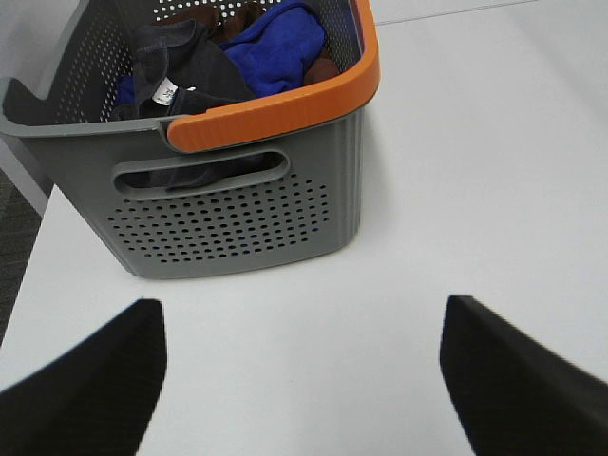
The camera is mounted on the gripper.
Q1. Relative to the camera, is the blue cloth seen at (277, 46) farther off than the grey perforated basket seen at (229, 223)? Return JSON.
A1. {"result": true}

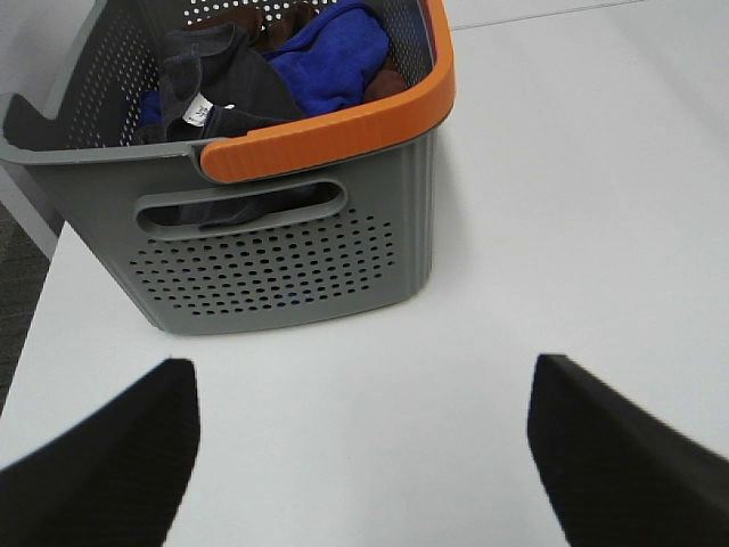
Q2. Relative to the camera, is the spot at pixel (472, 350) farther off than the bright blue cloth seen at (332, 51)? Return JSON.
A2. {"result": false}

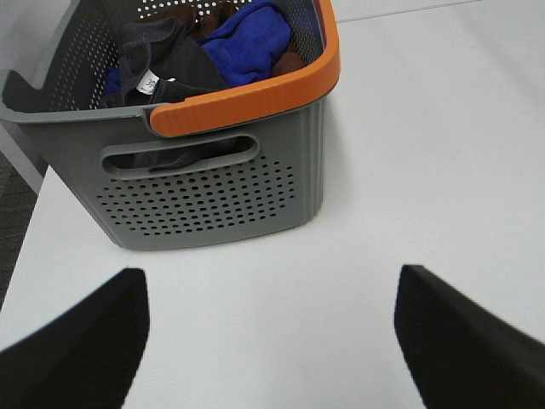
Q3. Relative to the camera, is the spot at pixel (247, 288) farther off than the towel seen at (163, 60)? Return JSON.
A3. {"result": false}

